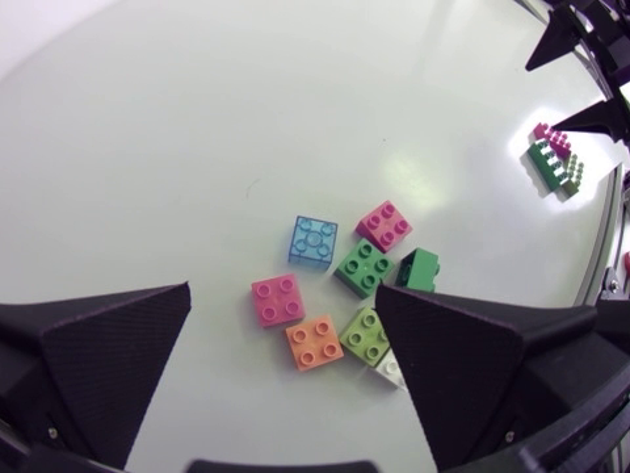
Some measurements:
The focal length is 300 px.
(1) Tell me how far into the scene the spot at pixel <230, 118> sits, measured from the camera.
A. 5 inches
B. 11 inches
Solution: B
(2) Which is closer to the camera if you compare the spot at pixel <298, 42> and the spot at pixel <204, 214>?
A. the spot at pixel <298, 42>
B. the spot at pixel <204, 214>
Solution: B
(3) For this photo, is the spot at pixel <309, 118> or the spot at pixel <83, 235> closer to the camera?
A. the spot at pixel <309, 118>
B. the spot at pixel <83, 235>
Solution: B
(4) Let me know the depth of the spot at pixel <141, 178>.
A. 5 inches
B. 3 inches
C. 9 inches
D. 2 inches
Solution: C
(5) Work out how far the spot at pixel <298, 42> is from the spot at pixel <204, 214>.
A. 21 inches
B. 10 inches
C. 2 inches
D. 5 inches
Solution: B
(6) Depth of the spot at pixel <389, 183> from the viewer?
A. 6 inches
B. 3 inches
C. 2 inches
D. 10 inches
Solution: D
